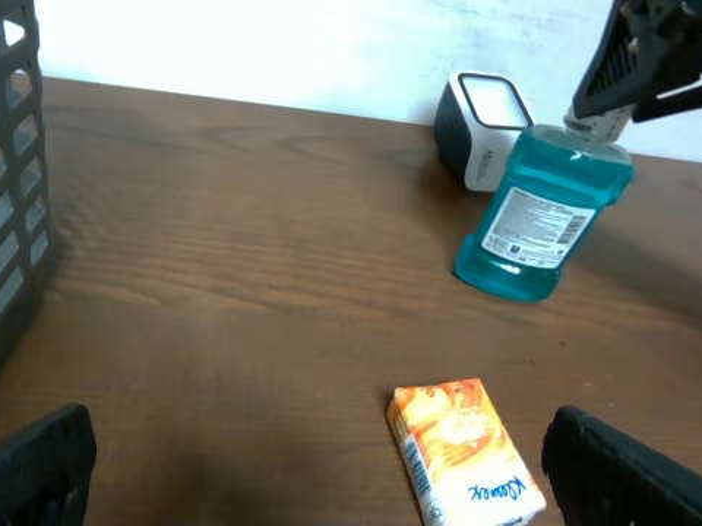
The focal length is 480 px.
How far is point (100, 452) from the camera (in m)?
0.24
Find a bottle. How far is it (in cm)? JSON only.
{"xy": [568, 173], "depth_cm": 29.1}
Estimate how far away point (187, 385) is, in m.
0.28
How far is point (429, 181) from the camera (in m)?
0.51
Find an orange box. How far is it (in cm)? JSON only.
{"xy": [477, 490], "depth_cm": 23.1}
